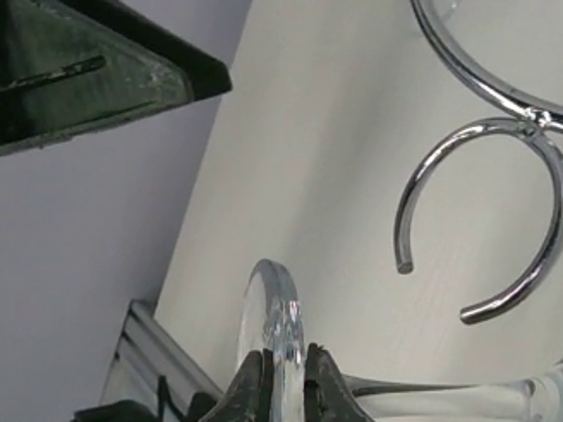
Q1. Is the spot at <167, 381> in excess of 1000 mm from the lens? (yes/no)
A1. no

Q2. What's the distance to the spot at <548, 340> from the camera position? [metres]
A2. about 0.376 m

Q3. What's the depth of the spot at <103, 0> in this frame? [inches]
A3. about 12.0 in

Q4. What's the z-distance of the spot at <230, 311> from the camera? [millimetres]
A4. about 655 mm

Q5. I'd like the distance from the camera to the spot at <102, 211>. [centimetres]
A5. about 78.3 cm

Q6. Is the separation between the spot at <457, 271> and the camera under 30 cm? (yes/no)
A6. no

